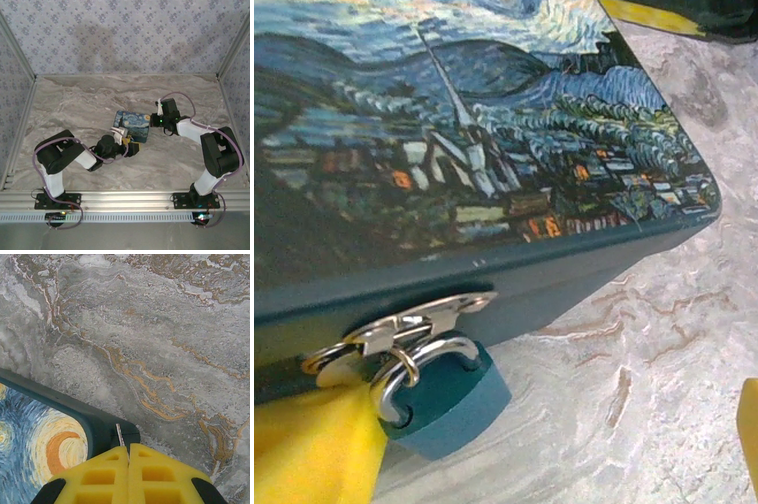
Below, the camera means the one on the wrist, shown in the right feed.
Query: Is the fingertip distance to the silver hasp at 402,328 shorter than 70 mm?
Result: yes
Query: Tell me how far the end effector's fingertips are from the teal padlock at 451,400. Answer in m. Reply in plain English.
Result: The distance separating the teal padlock at 451,400 from the fingertips is 0.023 m.
